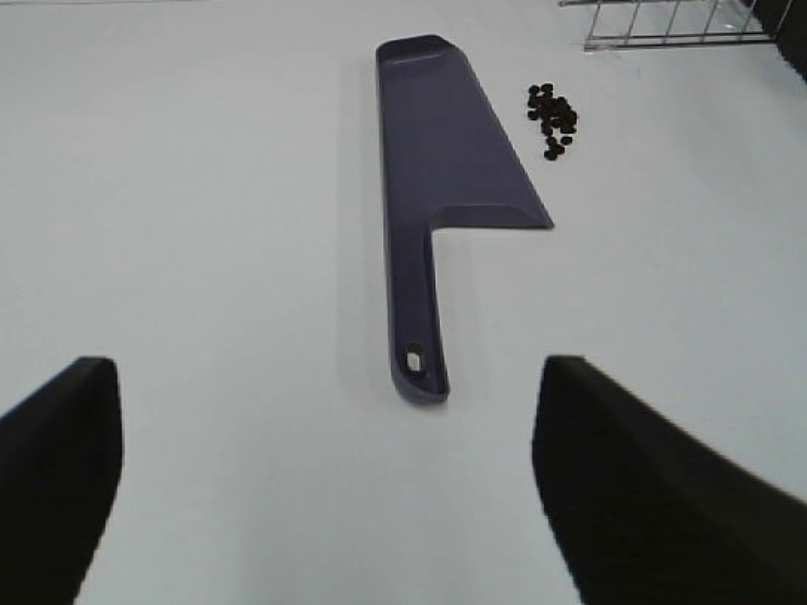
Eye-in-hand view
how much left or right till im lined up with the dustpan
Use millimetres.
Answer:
85 millimetres to the right
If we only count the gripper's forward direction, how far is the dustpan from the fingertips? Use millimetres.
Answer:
375 millimetres
